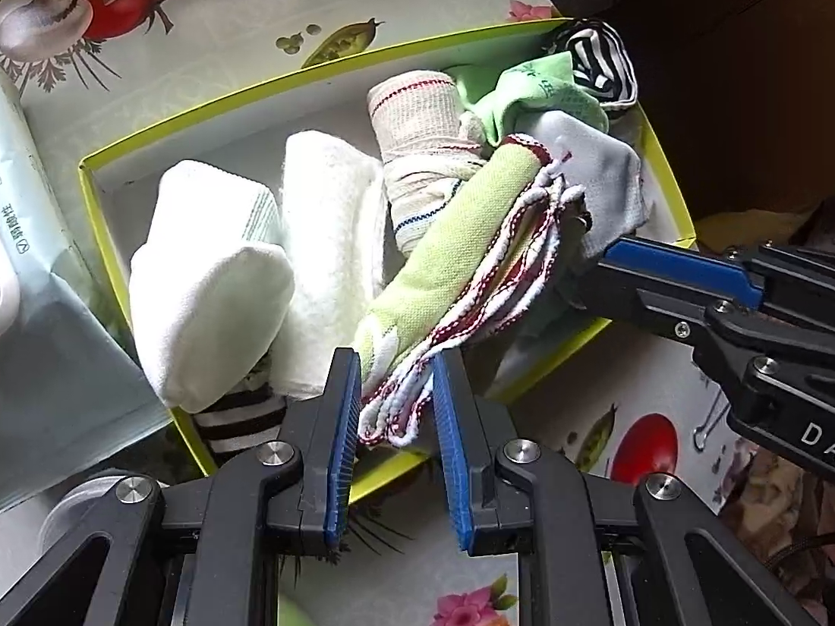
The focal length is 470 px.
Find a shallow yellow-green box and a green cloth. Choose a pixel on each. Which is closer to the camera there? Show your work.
Shallow yellow-green box: pixel (241, 130), depth: about 19.0 cm
Green cloth: pixel (448, 253), depth: about 14.6 cm
Compare the depths: 14.6 < 19.0
Closer to the camera: green cloth
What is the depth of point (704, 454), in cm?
26.0
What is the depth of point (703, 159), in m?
0.834
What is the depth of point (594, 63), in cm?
23.5
